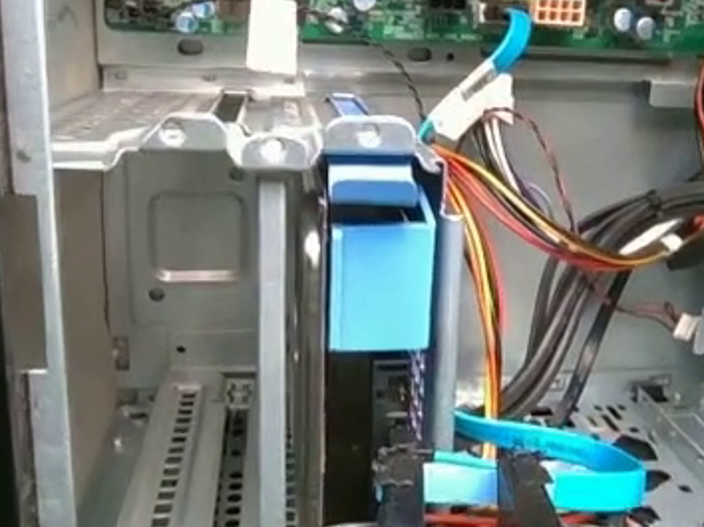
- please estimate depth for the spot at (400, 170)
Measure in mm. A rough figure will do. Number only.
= 150
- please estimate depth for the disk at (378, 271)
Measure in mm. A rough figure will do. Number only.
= 158
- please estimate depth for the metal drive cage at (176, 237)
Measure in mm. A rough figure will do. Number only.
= 311
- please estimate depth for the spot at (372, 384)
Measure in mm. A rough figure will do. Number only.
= 169
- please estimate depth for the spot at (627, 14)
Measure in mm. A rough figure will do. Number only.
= 277
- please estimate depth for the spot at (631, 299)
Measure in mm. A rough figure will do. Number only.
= 338
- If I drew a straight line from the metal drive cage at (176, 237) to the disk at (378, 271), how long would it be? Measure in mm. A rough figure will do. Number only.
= 170
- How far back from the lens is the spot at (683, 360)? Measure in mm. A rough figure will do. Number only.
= 347
